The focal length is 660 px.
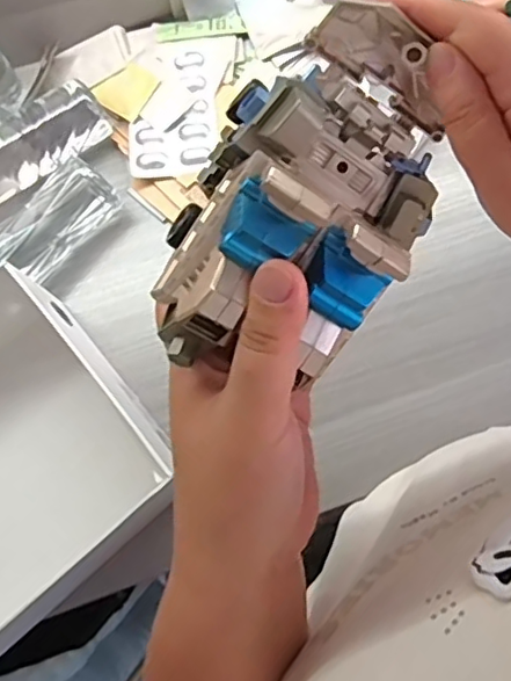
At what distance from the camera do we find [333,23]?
0.240 m

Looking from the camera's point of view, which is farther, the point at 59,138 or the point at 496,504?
the point at 59,138

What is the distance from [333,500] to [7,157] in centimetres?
41.9

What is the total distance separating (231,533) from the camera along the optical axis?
24.8 cm

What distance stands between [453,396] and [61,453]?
34.9cm

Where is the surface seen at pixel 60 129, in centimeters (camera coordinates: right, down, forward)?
(-17.9, -19.9, 62.1)

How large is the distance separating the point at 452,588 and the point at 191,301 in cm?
14.9

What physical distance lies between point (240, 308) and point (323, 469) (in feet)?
1.148

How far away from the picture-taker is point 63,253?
2.033ft

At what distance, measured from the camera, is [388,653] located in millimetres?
254

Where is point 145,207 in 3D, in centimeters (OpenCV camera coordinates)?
(-10.2, -12.9, 63.2)

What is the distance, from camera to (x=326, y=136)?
0.259 metres

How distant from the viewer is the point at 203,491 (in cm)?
25.2

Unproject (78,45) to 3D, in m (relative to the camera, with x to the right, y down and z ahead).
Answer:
(-0.177, -0.298, 0.657)

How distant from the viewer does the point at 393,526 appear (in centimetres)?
34.6

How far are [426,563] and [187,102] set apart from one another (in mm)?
484

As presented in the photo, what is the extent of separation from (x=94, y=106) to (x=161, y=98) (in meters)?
0.062

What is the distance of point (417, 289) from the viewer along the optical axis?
59.4cm

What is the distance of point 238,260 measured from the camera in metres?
0.238
